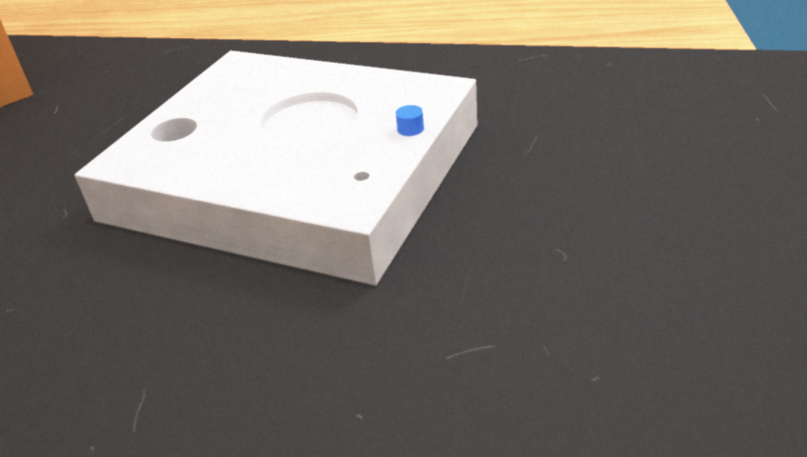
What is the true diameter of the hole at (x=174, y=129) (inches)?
0.9 inches
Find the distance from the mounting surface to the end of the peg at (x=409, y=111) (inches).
0.4 inches
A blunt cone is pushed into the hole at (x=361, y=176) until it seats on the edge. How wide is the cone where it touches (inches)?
0.3 inches
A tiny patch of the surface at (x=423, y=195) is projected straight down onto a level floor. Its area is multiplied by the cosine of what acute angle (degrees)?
90 deg
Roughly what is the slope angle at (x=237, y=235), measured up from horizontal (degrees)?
90 deg
